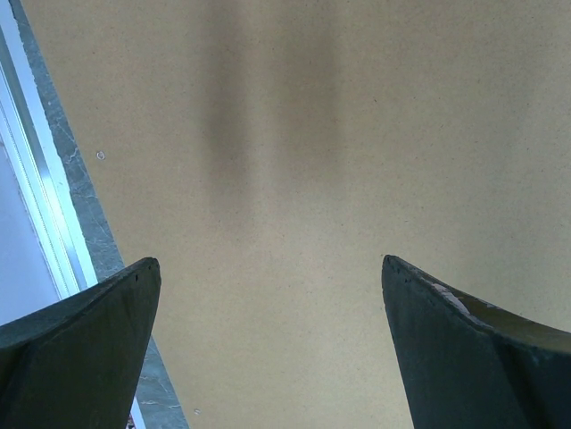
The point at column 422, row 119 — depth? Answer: 184mm
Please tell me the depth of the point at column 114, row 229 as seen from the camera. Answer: 236mm
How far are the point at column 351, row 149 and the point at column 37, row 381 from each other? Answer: 161mm
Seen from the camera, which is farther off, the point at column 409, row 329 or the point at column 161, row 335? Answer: The point at column 161, row 335
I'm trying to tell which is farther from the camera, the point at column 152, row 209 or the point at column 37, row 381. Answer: The point at column 152, row 209
